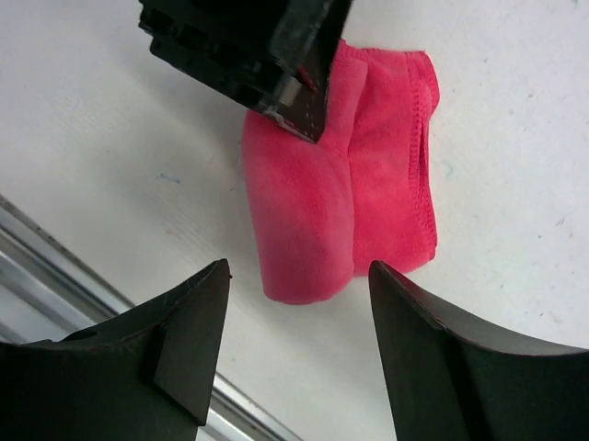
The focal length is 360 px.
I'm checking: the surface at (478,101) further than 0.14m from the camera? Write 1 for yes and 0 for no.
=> 1
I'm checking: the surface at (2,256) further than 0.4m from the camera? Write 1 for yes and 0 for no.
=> 0
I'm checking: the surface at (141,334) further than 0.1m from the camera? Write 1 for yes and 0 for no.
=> 0
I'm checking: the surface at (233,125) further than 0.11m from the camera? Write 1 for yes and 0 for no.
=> 1
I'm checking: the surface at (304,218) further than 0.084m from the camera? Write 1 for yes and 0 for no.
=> 1
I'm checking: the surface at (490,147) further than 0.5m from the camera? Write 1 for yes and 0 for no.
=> 0
